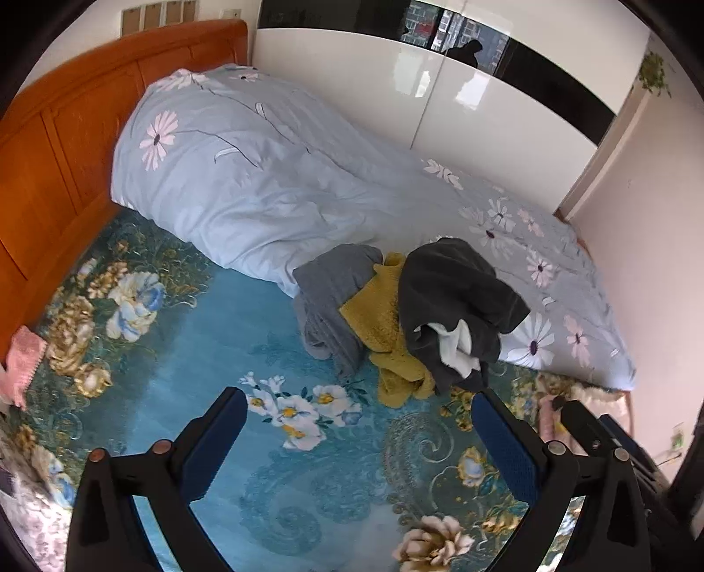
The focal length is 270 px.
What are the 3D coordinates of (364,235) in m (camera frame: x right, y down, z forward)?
(0.023, -0.177, 0.669)

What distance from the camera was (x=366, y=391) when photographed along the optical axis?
1.732 ft

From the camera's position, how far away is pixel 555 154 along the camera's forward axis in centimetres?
99.9

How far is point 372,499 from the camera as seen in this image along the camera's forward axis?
0.415 m

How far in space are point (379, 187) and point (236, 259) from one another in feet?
1.605

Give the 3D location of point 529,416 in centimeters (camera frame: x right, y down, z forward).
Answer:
(44.7, 28.5, 54.5)

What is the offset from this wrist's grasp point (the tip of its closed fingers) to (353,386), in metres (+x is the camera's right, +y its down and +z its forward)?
(-0.002, 0.129, 0.397)

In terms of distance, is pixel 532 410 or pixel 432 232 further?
pixel 432 232

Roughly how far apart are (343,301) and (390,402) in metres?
0.221

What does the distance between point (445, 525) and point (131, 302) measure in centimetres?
87.0

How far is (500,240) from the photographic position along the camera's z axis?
2.794ft

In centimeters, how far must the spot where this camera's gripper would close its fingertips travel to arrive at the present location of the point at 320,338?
37.9

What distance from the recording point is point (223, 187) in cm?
55.0

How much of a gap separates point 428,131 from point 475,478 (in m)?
1.445

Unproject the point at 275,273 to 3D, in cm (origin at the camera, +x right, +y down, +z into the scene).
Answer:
(-17.7, -7.0, 58.0)

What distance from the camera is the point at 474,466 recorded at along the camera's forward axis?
19.02 inches

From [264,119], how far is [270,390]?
694 mm

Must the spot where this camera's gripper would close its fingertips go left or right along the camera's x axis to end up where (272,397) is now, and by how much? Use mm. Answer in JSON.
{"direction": "left", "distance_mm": 158}

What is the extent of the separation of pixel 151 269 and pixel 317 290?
473 mm

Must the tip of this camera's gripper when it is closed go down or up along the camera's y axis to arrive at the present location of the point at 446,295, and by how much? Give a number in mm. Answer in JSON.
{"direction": "up", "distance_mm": 54}

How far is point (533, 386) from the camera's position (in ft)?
1.948

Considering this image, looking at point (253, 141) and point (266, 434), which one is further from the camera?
point (253, 141)

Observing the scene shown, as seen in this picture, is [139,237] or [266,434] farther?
[139,237]

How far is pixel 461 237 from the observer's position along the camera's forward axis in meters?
0.782

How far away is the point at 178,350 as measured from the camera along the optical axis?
47.4 cm
